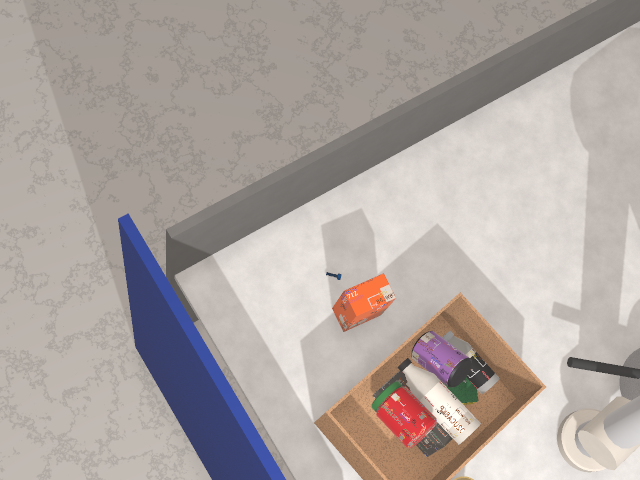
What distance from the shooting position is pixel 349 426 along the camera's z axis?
2200 millimetres

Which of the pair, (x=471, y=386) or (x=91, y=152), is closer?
(x=471, y=386)

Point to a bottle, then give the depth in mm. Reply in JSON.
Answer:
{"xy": [440, 402], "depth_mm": 2077}

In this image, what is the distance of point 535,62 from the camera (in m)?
2.364

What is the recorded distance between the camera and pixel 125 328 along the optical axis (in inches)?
111.36

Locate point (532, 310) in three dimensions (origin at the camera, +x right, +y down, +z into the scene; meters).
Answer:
(0.481, 0.159, 2.339)

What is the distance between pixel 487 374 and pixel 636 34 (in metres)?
1.000

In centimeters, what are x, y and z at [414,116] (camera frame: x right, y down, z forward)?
(19.9, -26.0, 218.0)

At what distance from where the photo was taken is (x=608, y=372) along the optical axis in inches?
86.25

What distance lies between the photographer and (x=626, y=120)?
8.257 ft

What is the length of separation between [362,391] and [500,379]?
308 mm

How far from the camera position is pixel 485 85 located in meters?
2.290

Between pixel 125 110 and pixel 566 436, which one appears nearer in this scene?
pixel 566 436

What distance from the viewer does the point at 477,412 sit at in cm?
224.9

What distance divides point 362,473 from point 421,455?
0.482 ft

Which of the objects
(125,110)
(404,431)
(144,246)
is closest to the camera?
(144,246)

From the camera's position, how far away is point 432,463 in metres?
2.202

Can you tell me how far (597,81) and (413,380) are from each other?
942 mm
